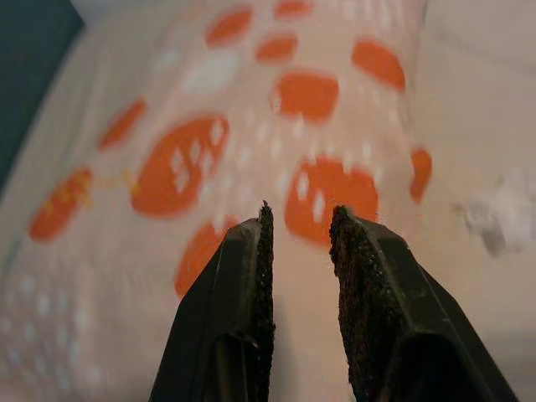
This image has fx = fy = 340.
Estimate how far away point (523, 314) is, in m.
0.282
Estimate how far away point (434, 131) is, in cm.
40.2
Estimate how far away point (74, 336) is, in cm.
23.2
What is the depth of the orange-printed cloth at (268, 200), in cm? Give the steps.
Actual size: about 31.0 cm
Edge pixels: (45, 200), (420, 200)
Size in pixels = 420 - 45 = 375 px
Depth = focal length * actual size / size in pixels = 340 * 31.0 / 375 = 28.1 cm
